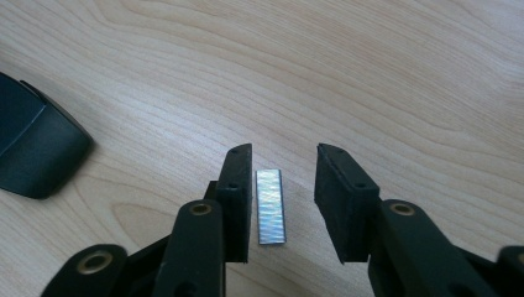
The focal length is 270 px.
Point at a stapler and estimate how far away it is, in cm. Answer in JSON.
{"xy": [33, 149], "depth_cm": 13.4}
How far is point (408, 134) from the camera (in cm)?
15.1
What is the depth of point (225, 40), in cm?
17.3
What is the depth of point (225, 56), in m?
0.17
